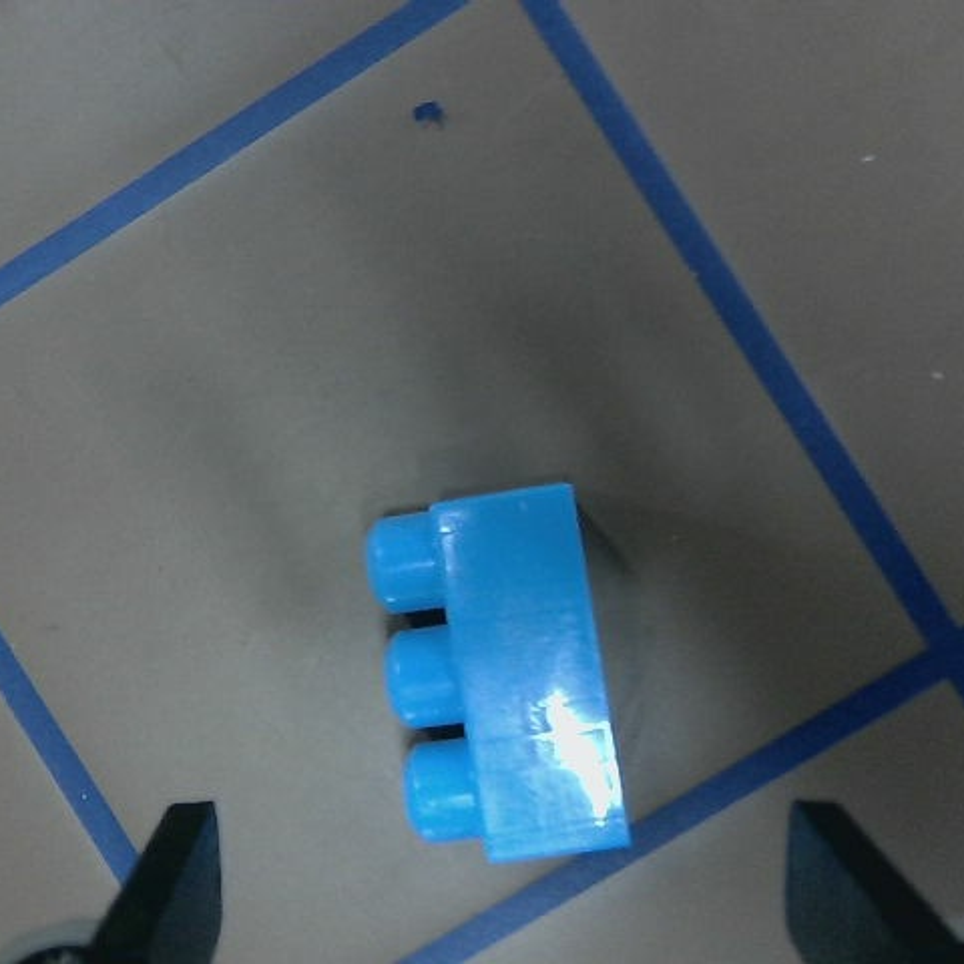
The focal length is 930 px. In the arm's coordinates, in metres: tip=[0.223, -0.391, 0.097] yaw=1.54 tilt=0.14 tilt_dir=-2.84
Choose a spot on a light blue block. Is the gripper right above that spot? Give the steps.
Light blue block: pixel (515, 683)
Spot straight below the gripper: (503, 725)
Gap right in the image ~ 0.003 m
Gap up in the image ~ 0.010 m
Image right, in the arm's axes = (cos(yaw), sin(yaw)) = (cos(1.54), sin(1.54)) = (0.031, 1.000)
Image up, in the arm's axes = (-sin(yaw), cos(yaw)) = (-1.000, 0.031)
Move = gap right * image right + gap up * image up = 0.003 * (0.031, 1.000) + 0.010 * (-1.000, 0.031) = (-0.010, 0.003) m
Target = tip + move = (0.223, -0.391) + (-0.010, 0.003) = (0.213, -0.388) m
Distance to move = sqrt((-0.010)**2 + 0.003**2) = 0.010 m
Lined up (within 0.02 m)? 0.010 < 0.02, so yes
